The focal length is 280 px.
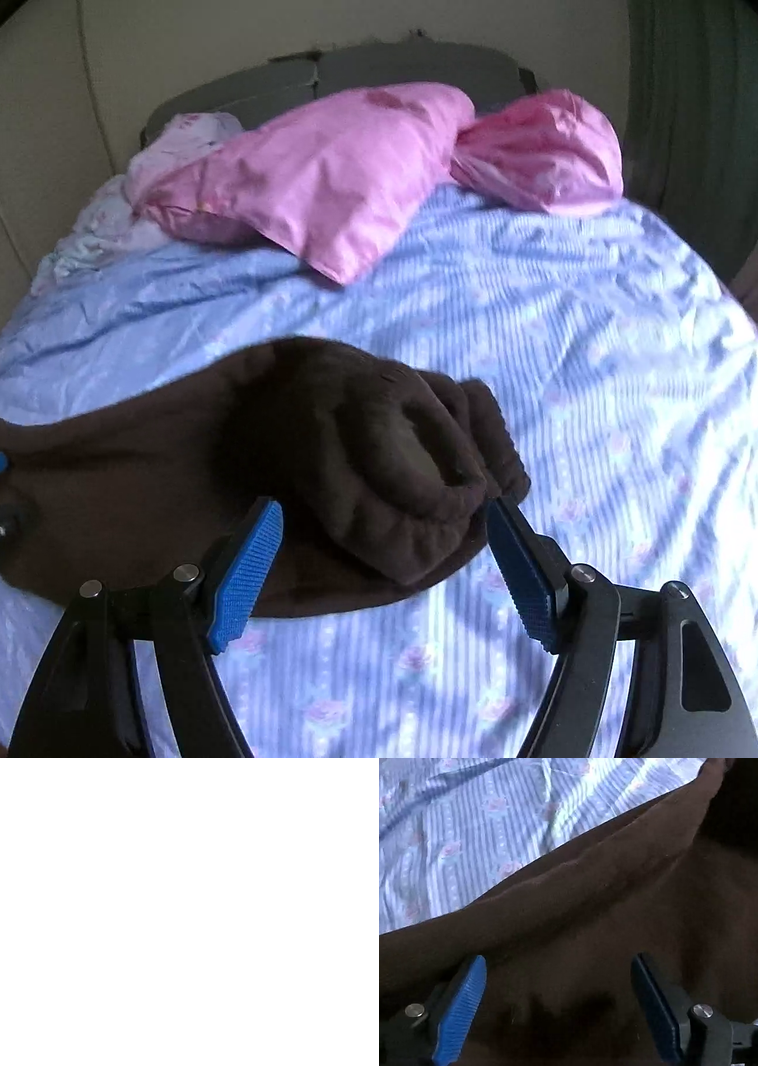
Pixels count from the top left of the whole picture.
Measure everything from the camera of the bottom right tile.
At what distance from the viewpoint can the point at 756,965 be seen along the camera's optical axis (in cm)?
14.0

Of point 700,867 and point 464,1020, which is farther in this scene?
point 700,867

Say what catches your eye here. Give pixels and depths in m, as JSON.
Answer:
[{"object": "blue striped bed sheet", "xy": [453, 816], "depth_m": 0.258}, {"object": "dark brown pants", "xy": [605, 923], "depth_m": 0.158}]

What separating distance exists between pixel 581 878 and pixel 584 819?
0.133 metres

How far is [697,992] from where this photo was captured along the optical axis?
0.138m

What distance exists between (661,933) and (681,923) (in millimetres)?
15

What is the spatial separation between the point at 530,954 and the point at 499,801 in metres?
0.186

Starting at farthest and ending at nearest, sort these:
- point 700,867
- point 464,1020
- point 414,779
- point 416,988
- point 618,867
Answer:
point 414,779 > point 700,867 > point 618,867 > point 416,988 > point 464,1020

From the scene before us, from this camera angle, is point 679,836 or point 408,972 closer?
point 408,972

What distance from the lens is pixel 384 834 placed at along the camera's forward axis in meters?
0.267

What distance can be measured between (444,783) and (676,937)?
29.2 cm

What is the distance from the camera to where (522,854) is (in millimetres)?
230

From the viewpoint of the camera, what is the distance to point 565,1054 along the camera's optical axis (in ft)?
0.432

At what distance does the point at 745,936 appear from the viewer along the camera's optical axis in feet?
0.488

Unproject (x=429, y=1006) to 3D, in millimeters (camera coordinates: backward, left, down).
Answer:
(-78, 45, 32)

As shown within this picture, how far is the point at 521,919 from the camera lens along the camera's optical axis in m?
0.119

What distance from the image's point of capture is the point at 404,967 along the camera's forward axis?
4.14 inches

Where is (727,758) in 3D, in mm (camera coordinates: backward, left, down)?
(-172, -133, -122)
